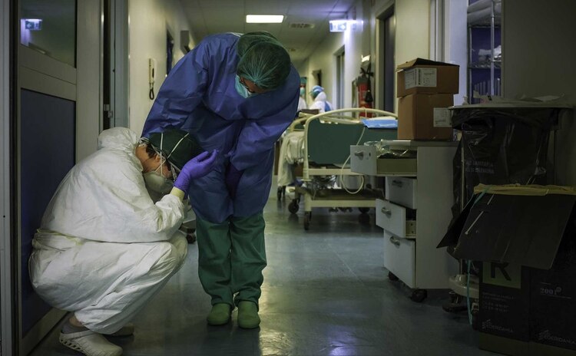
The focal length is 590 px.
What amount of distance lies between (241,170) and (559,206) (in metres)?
1.18

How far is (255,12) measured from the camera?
9344mm

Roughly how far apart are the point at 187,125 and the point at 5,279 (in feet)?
2.86

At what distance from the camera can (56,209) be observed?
6.29ft

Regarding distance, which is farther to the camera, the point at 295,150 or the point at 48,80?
the point at 295,150

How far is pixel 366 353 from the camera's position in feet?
6.77

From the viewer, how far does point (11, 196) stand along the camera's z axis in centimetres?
175

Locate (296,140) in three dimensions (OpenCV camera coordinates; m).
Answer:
(0.08, -0.38, 5.85)

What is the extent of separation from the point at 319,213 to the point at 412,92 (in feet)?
12.1

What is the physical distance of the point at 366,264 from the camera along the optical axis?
368 cm

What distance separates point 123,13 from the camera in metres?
4.02

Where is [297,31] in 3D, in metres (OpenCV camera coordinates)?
(0.18, -2.72, 10.84)

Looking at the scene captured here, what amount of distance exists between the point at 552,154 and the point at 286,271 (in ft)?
5.44

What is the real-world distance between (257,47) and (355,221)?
12.9 ft

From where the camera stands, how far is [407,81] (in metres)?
2.96

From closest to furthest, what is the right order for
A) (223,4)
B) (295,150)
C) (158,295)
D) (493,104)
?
(493,104) < (158,295) < (295,150) < (223,4)

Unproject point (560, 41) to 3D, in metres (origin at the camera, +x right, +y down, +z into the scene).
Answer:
(1.09, -0.55, 2.34)

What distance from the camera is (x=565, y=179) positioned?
90.7 inches

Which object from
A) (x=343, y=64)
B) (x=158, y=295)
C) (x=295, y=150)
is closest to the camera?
(x=158, y=295)

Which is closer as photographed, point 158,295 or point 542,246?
point 542,246

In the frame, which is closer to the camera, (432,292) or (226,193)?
(226,193)

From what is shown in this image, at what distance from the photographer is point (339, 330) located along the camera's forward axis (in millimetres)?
2322

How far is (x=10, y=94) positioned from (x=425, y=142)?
1.86m
